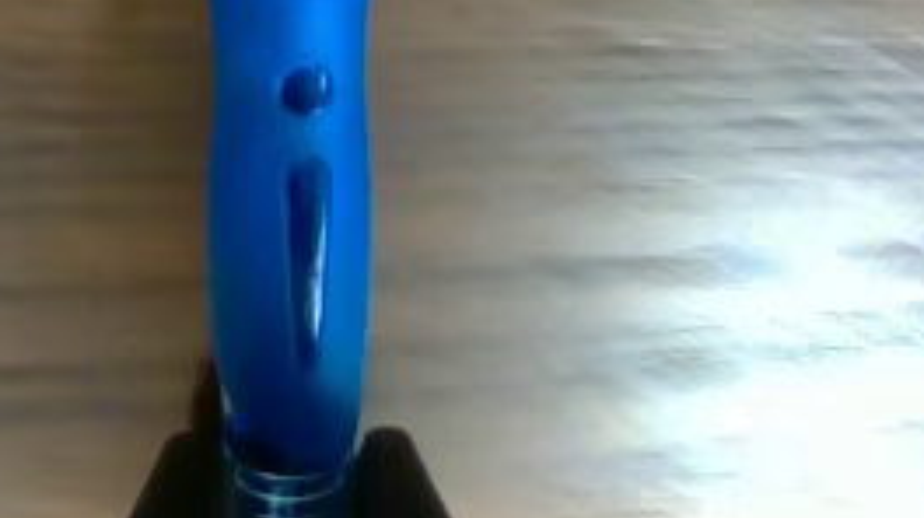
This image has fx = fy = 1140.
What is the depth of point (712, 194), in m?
0.096
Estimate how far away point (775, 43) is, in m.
0.092
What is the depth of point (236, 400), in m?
0.082
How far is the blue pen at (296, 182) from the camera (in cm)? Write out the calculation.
True size ~ 1.1 cm
Edges: (211, 182), (369, 182)
Size in the image = 369 - 211 = 158 px
Depth = focal length * true size / size in the image = 1140 * 1.1 / 158 = 7.9 cm
